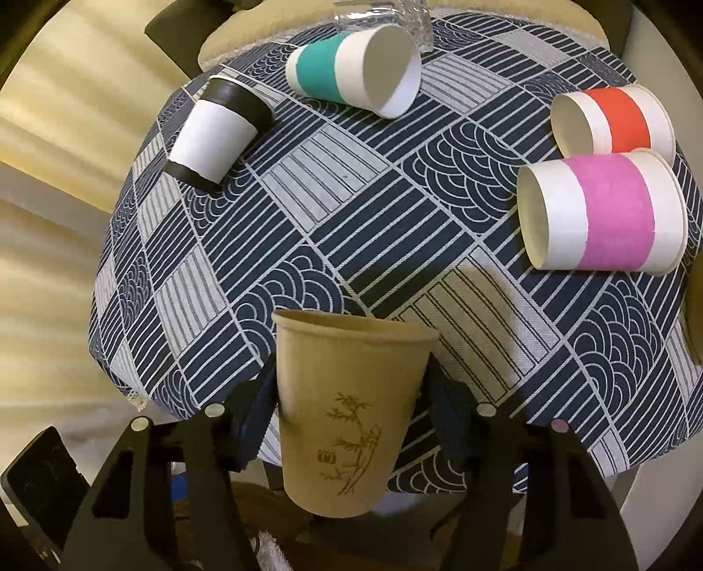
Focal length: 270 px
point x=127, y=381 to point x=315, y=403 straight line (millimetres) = 287
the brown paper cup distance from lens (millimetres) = 83
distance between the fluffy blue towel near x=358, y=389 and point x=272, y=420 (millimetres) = No fluffy blue towel in this image.
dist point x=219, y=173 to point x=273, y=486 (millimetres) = 653
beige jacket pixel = No beige jacket in this image.
